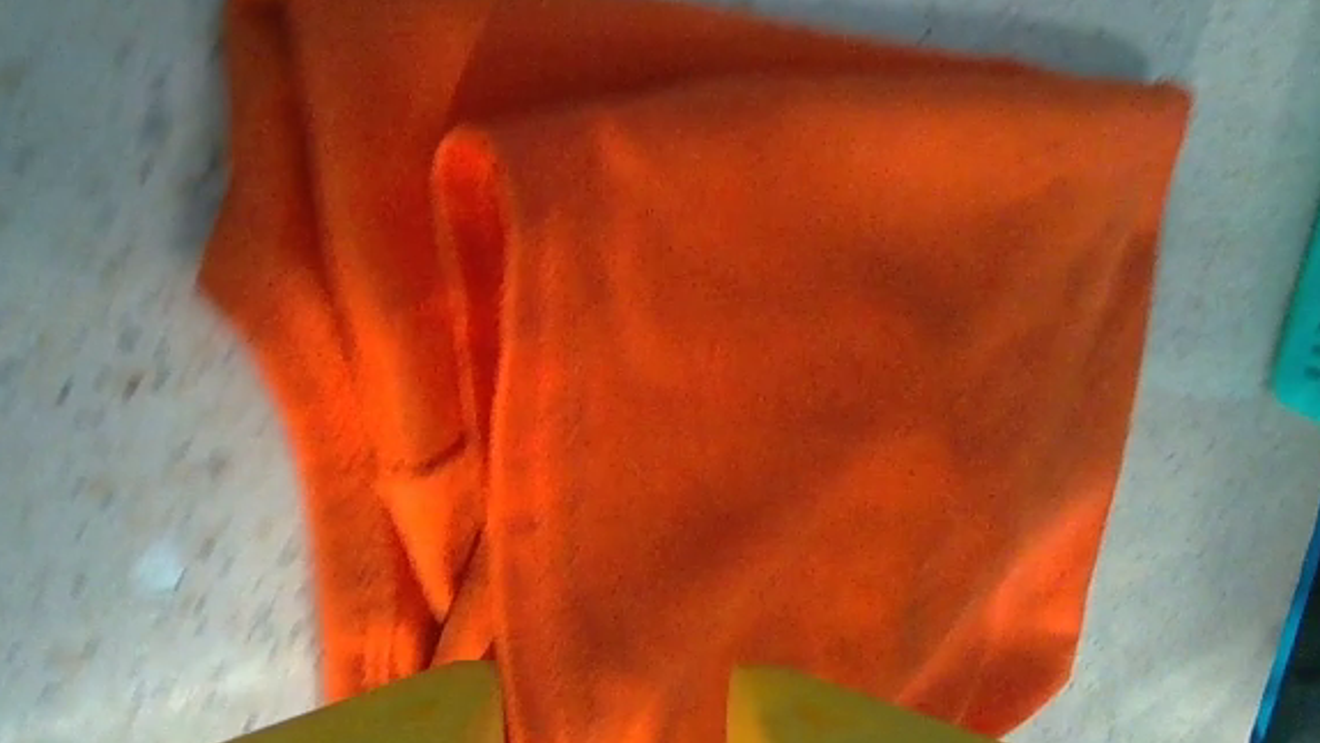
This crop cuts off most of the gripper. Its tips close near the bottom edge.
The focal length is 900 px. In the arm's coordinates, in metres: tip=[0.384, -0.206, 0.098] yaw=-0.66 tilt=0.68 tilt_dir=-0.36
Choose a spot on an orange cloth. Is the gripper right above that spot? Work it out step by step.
Orange cloth: at (695, 339)
Going straight down, the gripper lands at: (330, 476)
Gap right in the image ≈ 0.070 m
Gap up in the image ≈ 0.018 m
Image right, in the arm's axes = (cos(yaw), sin(yaw)) = (cos(-0.66), sin(-0.66)) = (0.790, -0.613)
Image up, in the arm's axes = (-sin(yaw), cos(yaw)) = (0.613, 0.790)
Move = gap right × image right + gap up × image up = 0.070 × (0.790, -0.613) + 0.018 × (0.613, 0.790) = (0.066, -0.029) m
Target = tip + move = (0.384, -0.206) + (0.066, -0.029) = (0.450, -0.235) m
Length of the move = √(0.066² + (-0.029)²) = 0.072 m
Lined up (within 0.02 m)? 0.072 ≥ 0.02, so no
